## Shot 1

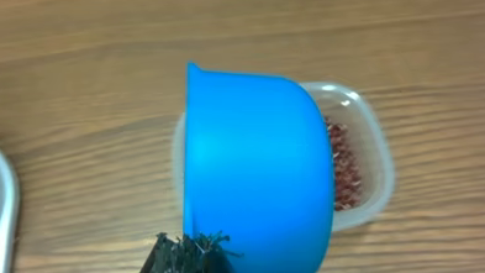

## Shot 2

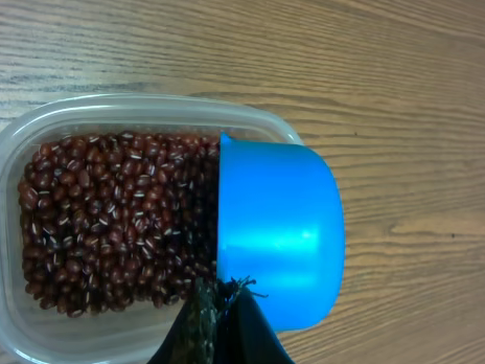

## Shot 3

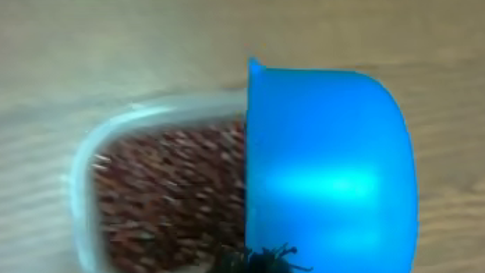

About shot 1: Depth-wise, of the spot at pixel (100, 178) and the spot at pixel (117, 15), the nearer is the spot at pixel (100, 178).
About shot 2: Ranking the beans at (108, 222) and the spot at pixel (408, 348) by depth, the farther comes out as the spot at pixel (408, 348).
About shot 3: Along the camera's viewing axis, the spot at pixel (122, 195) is 28.0 centimeters out.
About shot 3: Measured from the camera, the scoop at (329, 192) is 10.6 centimeters away.
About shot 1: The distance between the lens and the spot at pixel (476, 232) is 35.9 centimeters.
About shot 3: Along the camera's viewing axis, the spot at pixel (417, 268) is 37.4 centimeters out.
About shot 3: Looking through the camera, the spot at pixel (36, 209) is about 30.7 centimeters away.
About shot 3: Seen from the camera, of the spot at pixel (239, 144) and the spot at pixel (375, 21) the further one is the spot at pixel (375, 21).
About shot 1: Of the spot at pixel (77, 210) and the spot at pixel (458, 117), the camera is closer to the spot at pixel (77, 210).
